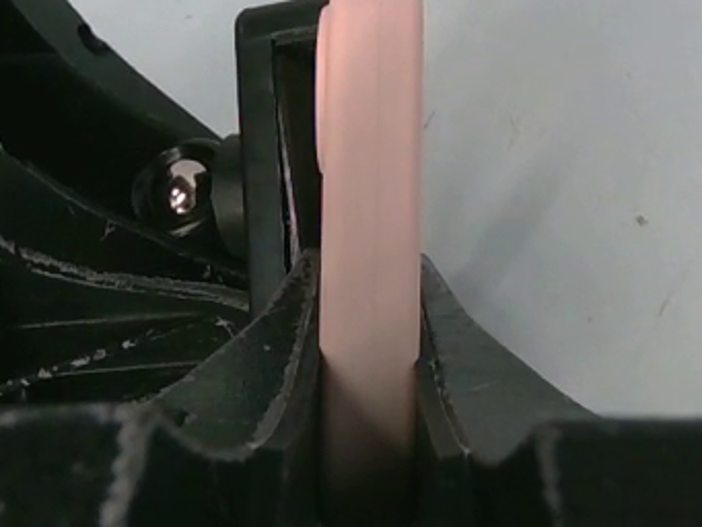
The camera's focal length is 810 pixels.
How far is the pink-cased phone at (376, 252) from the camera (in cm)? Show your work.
Real size ≈ 1.2 cm
Edge pixels: (322, 252), (418, 253)
Apparent size = √((418 - 322)² + (253 - 252)²) = 96 px
Distance = focal length · real size / apparent size = 810 · 1.2 / 96 = 10.1 cm
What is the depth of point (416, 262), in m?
0.100
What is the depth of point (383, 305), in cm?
9.8
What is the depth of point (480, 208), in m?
0.355
